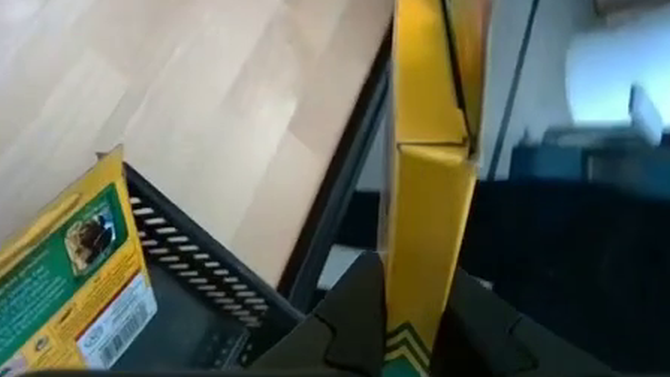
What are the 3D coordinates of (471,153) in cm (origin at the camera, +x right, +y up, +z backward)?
(1.8, 0.4, -6.1)

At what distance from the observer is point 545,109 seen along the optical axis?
2992 millimetres

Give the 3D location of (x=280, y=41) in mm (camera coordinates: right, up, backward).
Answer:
(-36, 99, -326)

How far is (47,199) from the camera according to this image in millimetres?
223

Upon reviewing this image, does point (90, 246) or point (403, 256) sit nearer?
point (403, 256)

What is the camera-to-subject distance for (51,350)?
0.177 m

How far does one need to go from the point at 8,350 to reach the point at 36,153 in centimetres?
9.6

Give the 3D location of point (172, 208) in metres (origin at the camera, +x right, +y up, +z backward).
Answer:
(-0.066, -0.008, -0.200)

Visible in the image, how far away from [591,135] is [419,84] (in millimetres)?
1900

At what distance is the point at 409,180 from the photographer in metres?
0.064

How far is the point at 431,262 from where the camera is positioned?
72 millimetres

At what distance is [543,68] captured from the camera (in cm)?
298.4

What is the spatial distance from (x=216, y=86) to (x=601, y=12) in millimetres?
4206

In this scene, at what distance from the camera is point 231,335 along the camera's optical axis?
28.1 cm

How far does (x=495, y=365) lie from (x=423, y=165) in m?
0.027

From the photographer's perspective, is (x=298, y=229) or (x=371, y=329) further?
(x=298, y=229)

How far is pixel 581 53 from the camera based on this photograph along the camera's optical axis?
340.0cm

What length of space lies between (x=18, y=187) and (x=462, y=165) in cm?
21.8

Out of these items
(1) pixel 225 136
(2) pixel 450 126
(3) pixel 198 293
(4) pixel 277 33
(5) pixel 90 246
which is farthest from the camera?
(4) pixel 277 33

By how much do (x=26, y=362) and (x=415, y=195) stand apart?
0.165 meters

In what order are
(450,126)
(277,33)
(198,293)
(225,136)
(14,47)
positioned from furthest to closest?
(277,33)
(225,136)
(198,293)
(14,47)
(450,126)

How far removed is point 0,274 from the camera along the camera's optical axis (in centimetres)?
14.5

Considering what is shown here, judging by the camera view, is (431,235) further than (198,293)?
No
